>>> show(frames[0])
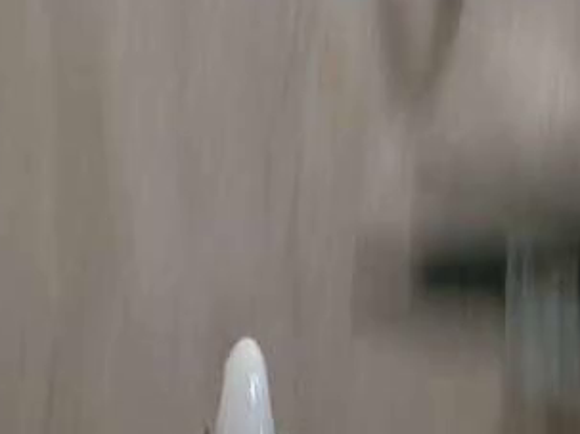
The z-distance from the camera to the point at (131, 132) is 44.3 cm.
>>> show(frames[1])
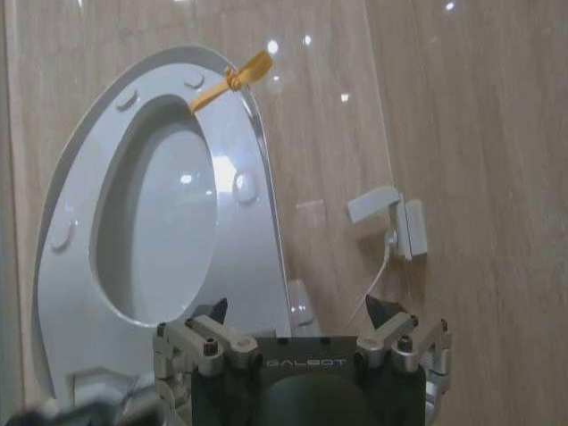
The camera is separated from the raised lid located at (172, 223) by 48.9 cm.
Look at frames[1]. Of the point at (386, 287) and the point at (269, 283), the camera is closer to the point at (269, 283).
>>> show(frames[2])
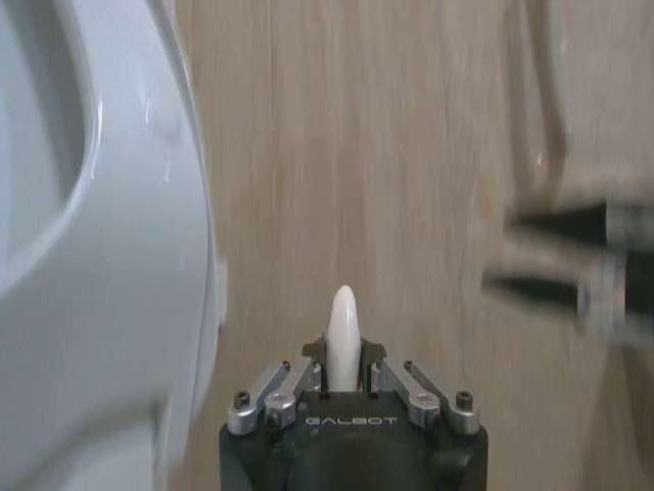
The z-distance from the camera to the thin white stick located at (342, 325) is 18.9 cm.
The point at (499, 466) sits 39.3 cm from the camera.
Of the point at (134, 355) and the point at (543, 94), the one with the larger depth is the point at (543, 94).
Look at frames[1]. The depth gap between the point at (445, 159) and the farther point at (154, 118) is 8.1 cm.
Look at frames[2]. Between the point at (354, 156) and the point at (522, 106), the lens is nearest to the point at (522, 106).
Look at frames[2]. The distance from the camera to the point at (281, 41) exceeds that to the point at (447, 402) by 46.9 cm.
